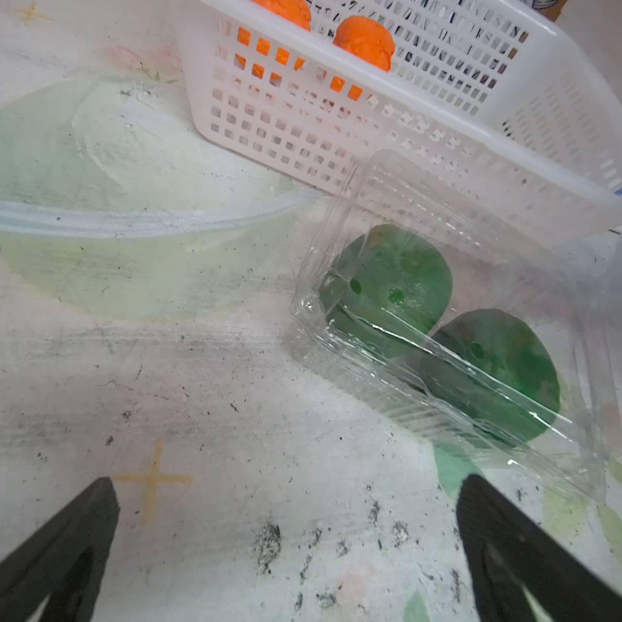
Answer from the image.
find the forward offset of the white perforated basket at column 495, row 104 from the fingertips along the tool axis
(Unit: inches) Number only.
13.9
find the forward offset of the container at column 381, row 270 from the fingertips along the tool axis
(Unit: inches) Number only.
4.3
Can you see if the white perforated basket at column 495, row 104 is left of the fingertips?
nope
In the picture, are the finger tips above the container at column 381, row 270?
nope
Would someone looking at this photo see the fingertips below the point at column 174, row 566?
nope
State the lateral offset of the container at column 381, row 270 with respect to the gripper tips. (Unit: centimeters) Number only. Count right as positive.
+4.7
